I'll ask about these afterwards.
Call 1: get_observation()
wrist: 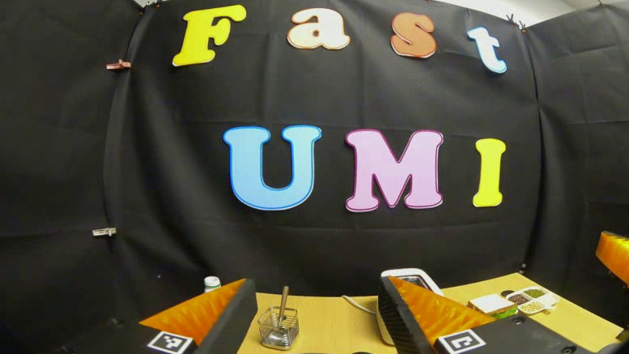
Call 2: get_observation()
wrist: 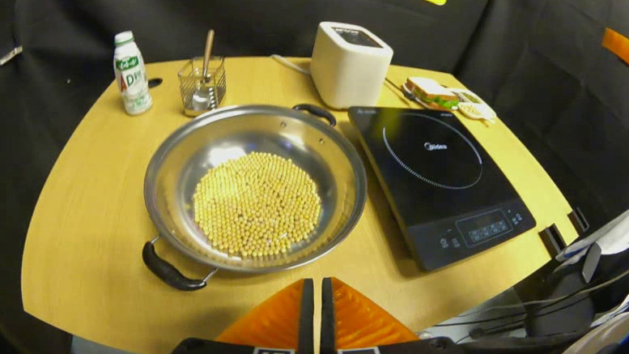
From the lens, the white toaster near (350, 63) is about 459 mm away.
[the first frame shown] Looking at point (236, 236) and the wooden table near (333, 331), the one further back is point (236, 236).
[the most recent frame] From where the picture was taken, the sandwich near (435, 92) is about 573 mm away.
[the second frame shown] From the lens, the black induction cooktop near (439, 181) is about 353 mm away.
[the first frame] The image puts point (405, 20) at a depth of 829 mm.
